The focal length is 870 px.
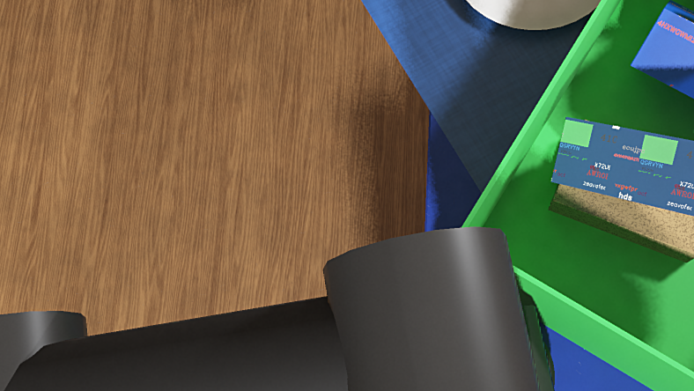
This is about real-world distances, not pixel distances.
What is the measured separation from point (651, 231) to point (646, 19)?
251 millimetres

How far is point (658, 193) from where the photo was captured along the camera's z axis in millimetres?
764

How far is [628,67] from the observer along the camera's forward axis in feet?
3.110

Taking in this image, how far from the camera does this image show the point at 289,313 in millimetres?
434

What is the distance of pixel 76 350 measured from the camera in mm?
492

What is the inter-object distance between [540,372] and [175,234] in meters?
1.139

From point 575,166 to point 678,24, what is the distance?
7.08 inches

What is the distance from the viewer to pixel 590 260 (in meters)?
0.901

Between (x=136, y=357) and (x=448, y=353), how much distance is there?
0.179 metres

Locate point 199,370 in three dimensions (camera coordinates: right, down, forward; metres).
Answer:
(-0.074, 0.088, 0.438)

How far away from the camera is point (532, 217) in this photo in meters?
0.918

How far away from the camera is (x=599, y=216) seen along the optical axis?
2.852ft

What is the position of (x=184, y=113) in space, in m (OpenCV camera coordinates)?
(-0.341, -0.173, 1.831)

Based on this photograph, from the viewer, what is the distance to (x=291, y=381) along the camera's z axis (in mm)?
413

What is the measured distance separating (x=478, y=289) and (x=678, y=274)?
1.891 feet

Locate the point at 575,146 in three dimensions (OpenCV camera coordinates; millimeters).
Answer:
(214, -46, 814)

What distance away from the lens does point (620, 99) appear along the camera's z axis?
94.0cm
